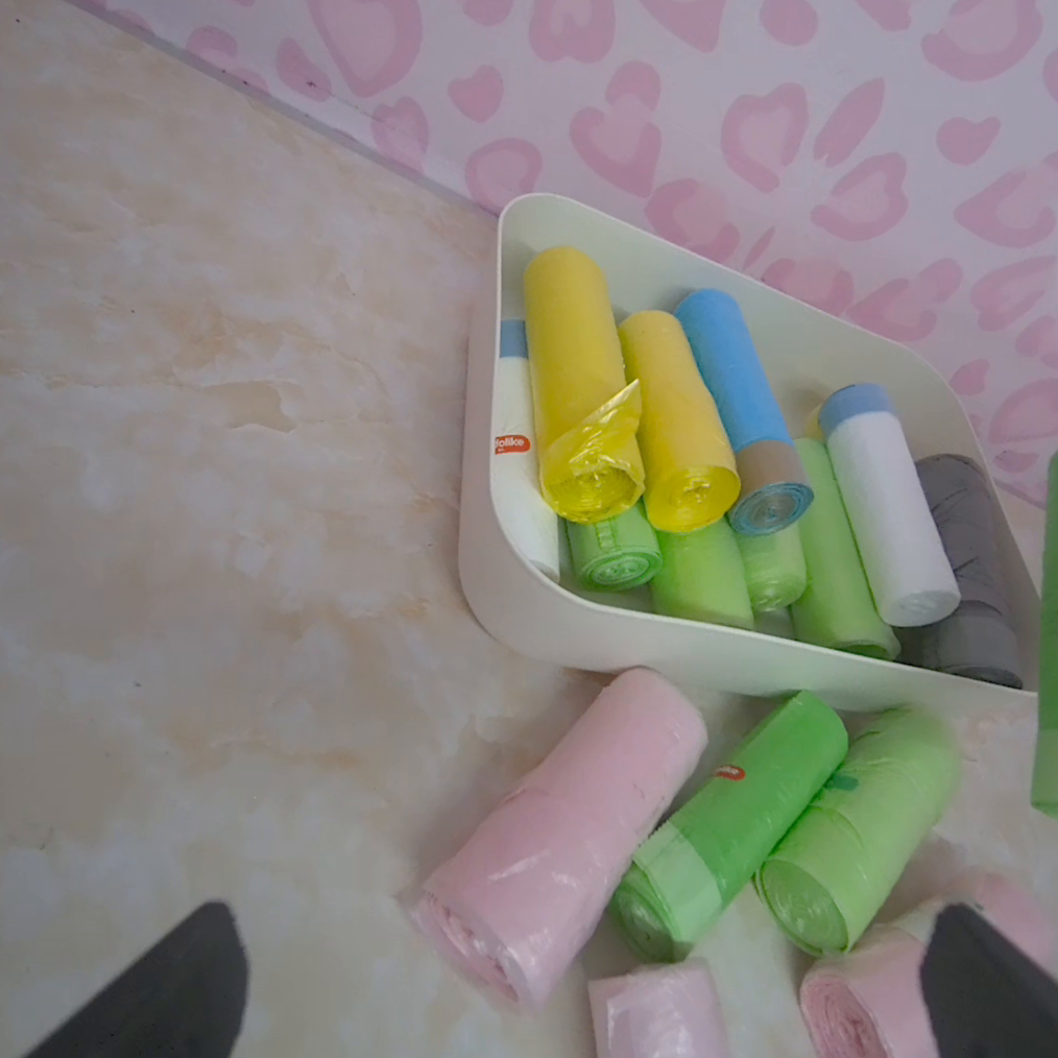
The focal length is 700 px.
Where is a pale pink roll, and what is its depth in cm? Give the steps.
Pixel: (517, 896)
Edge pixels: (513, 792), (626, 868)
Size in pixels = √((626 - 513)² + (868 - 792)²) = 136 px
True size ≈ 5.1 cm
Depth = focal length · true size / size in pixels = 700 · 5.1 / 136 = 26.2 cm
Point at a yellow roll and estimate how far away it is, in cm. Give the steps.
Pixel: (586, 405)
Edge pixels: (574, 249), (599, 521)
Size in pixels = √((599 - 574)² + (521 - 249)²) = 273 px
True size ≈ 13.7 cm
Depth = focal length · true size / size in pixels = 700 · 13.7 / 273 = 35.1 cm
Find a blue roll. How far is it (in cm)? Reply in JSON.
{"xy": [774, 501], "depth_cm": 36.8}
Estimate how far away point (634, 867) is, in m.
0.282
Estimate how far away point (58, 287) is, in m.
0.328
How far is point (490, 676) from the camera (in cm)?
33.1
